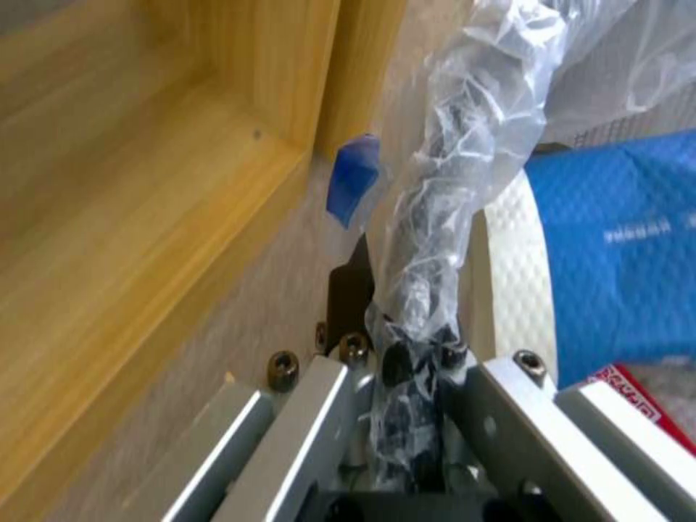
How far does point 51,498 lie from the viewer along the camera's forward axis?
13.79 inches

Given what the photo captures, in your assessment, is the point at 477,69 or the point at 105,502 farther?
the point at 105,502

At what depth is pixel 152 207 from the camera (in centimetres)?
44.1

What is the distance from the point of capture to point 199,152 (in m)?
0.499

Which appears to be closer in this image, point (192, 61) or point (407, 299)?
point (407, 299)

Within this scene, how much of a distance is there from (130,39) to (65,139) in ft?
0.581

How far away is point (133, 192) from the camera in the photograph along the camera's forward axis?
0.439 m

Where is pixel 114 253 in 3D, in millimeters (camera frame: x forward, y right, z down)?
(402, -265, -7)

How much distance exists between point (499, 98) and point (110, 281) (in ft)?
1.369

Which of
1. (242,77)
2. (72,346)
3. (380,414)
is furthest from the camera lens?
(242,77)

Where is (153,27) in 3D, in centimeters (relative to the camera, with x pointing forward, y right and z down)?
(56.6, -31.0, -28.3)

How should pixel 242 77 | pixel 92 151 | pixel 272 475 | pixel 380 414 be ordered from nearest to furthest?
pixel 272 475, pixel 380 414, pixel 92 151, pixel 242 77

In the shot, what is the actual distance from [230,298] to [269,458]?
48.1cm

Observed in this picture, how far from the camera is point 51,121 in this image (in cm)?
44.1

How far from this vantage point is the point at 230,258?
1.596 ft

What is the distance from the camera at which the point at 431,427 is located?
10.0 centimetres

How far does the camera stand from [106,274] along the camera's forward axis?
0.389 meters

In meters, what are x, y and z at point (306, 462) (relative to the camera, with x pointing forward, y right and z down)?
(0.073, -0.008, 0.031)

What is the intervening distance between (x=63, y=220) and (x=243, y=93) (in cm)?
29.0

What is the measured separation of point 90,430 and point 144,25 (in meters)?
0.464

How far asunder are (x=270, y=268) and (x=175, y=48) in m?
0.302

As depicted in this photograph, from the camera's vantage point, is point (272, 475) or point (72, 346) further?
point (72, 346)

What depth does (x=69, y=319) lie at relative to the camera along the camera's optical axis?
0.359 m
